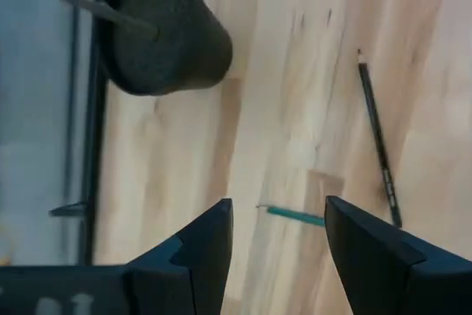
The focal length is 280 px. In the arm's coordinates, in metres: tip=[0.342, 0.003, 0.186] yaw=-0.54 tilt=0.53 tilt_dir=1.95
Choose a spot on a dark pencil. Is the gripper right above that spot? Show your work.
Dark pencil: pixel (378, 139)
Spot straight below the gripper: (343, 171)
Error right in the picture ≈ 0.034 m
Error up in the picture ≈ 0.033 m
Picture right, in the arm's axes = (cos(yaw), sin(yaw)) = (cos(-0.54), sin(-0.54)) = (0.858, -0.514)
Picture up, in the arm's axes = (-sin(yaw), cos(yaw)) = (0.514, 0.858)
Move = error right × picture right + error up × picture up = 0.034 × (0.858, -0.514) + 0.033 × (0.514, 0.858) = (0.046, 0.011) m
Goal = tip + move = (0.342, 0.003) + (0.046, 0.011) = (0.388, 0.014) m
Length of the move = √(0.046² + 0.011²) = 0.047 m
Lined up (within 0.02 m)? 0.047 ≥ 0.02, so no
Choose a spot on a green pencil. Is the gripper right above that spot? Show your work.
Green pencil: pixel (294, 214)
Spot straight below the gripper: (343, 171)
Error right in the picture ≈ -0.054 m
Error up in the picture ≈ -0.051 m
Picture right, in the arm's axes = (cos(yaw), sin(yaw)) = (cos(-0.54), sin(-0.54)) = (0.858, -0.514)
Picture up, in the arm's axes = (-sin(yaw), cos(yaw)) = (0.514, 0.858)
Move = error right × picture right + error up × picture up = -0.054 × (0.858, -0.514) + (-0.051) × (0.514, 0.858) = (-0.073, -0.016) m
Goal = tip + move = (0.342, 0.003) + (-0.073, -0.016) = (0.269, -0.013) m
Length of the move = √((-0.073)² + (-0.016)²) = 0.075 m
Lined up (within 0.02 m)? 0.075 ≥ 0.02, so no
